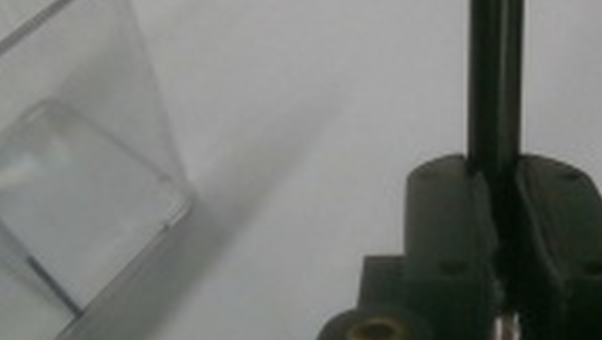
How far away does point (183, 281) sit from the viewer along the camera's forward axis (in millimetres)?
191

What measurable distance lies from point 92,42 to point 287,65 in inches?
3.78

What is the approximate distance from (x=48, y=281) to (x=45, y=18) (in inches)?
2.54

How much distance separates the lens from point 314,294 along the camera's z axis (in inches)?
7.39

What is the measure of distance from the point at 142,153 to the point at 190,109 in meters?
0.05

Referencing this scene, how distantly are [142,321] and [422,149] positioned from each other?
87 millimetres

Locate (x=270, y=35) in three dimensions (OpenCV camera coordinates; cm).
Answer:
(-0.8, -4.2, 23.0)

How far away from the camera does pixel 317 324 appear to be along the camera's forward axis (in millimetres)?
184

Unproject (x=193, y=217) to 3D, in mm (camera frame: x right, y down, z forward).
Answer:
(-27, 12, 200)

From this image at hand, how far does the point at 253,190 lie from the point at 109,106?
0.06m

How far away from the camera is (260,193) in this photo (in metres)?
0.20

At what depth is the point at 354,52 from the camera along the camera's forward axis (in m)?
0.23

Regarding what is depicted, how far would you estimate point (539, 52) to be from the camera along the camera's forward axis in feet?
0.73

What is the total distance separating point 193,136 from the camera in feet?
0.70

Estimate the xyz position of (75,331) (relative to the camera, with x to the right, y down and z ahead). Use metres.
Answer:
(-0.052, 0.039, 0.185)

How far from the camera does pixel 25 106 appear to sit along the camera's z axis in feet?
0.43

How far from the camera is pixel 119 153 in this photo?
0.526ft
